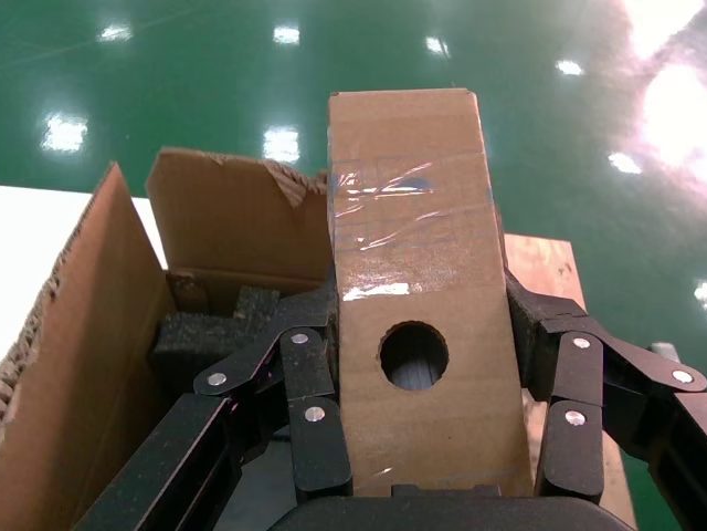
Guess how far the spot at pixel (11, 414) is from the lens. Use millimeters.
274 millimeters.
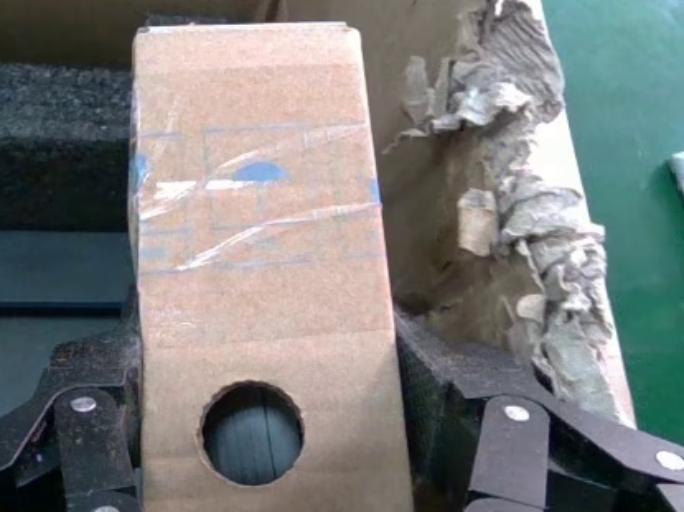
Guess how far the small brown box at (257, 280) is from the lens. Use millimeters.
140 millimeters.
